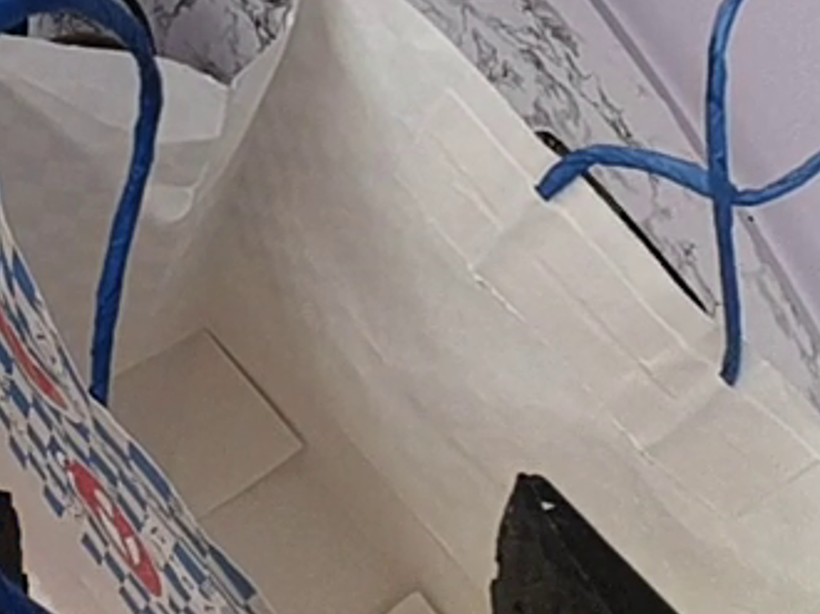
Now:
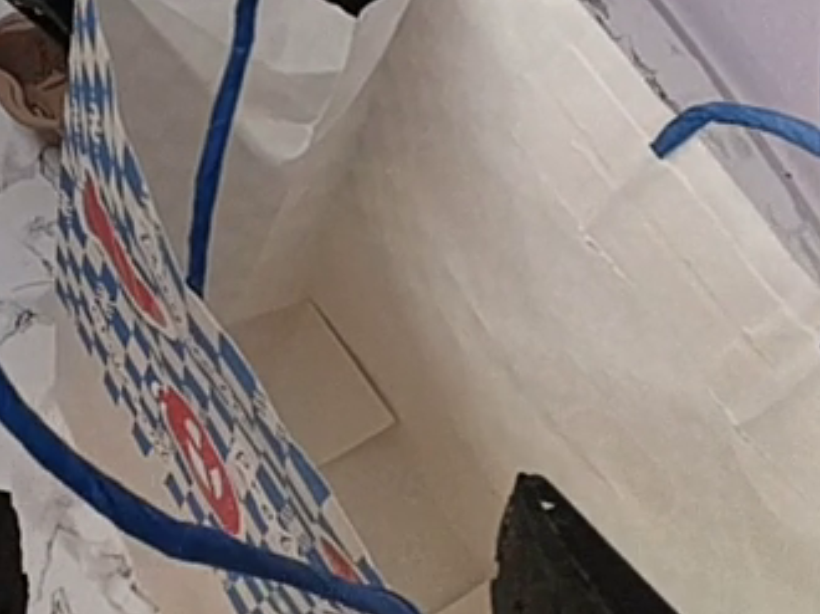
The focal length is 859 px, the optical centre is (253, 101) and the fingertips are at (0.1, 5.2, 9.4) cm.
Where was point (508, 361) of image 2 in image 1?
[409, 391]
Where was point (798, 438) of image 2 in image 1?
[703, 459]
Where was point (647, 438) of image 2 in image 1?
[553, 462]
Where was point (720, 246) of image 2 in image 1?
[612, 283]
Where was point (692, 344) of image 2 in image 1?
[589, 375]
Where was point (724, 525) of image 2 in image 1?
[637, 540]
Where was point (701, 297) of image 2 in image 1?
[596, 331]
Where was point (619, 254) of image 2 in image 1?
[511, 292]
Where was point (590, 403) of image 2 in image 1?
[494, 430]
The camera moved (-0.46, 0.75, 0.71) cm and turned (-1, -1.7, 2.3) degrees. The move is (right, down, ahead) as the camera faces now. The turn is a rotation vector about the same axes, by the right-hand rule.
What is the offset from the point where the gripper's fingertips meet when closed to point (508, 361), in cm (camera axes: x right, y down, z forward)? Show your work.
Match in image 1: (409, 391)
Lens distortion: too large to triangulate
Depth ≈ 29.9 cm
Right of the camera ≈ 9.5 cm
Down from the camera ≈ 9.7 cm
Offset = (right, down, depth) - fingertips = (9.5, 9.7, 29.9) - (0.1, 5.2, 9.4) = (9.4, 4.5, 20.5) cm
Between the fingers? no
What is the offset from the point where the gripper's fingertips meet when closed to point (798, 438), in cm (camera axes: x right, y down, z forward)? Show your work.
Match in image 1: (703, 459)
Lens distortion: too large to triangulate
Depth ≈ 18.6 cm
Right of the camera ≈ 14.7 cm
Down from the camera ≈ 9.1 cm
Offset = (right, down, depth) - fingertips = (14.7, 9.1, 18.6) - (0.1, 5.2, 9.4) = (14.6, 3.9, 9.2) cm
Between the fingers? no
